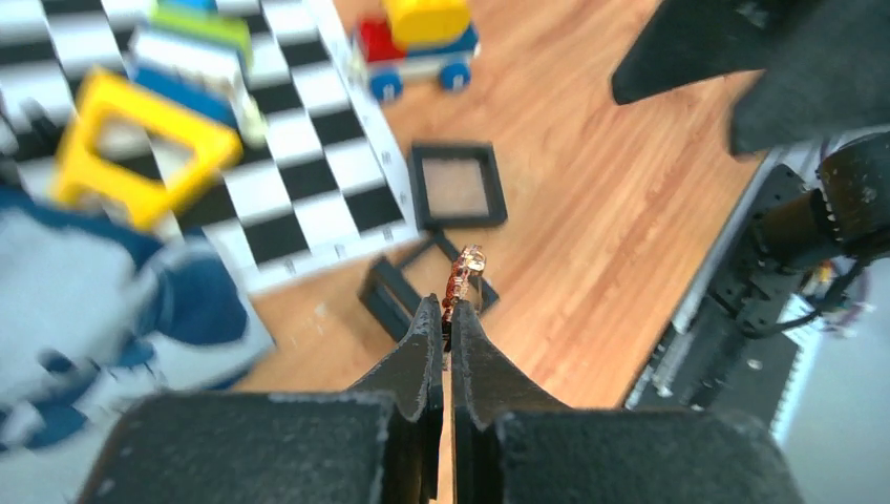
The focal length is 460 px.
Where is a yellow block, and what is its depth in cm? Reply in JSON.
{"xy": [112, 100], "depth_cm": 28.6}
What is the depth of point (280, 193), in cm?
32.8
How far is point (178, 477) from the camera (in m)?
0.031
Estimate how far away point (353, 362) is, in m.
0.304
